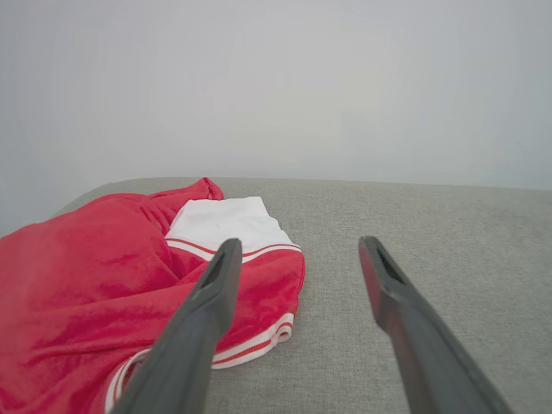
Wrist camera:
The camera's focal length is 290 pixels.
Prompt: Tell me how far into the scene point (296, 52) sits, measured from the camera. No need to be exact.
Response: 480 millimeters

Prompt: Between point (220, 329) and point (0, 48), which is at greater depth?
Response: point (0, 48)

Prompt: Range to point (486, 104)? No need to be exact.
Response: 499 millimeters

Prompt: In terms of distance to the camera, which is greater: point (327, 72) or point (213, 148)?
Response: point (213, 148)

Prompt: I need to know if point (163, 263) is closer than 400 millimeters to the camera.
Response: yes

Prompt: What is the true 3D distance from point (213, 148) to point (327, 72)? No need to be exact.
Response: 253 millimeters

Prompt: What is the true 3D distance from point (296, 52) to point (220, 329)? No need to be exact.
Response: 493 millimeters

